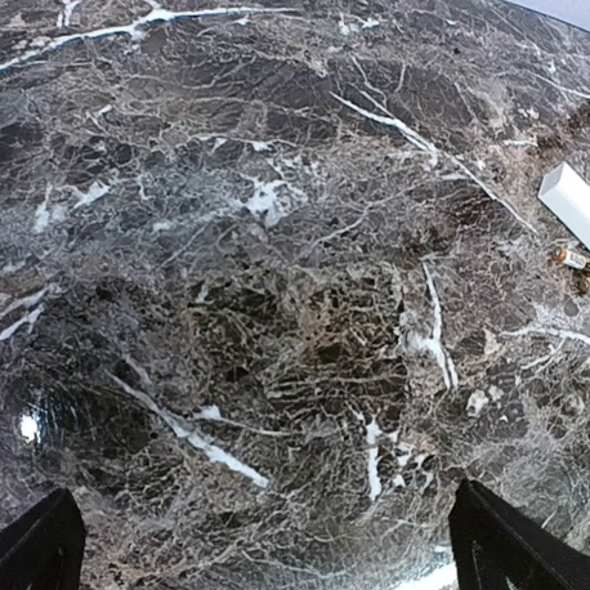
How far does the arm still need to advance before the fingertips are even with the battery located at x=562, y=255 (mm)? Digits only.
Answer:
177
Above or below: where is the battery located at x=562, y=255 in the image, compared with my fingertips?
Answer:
above
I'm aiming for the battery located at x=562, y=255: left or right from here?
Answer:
right
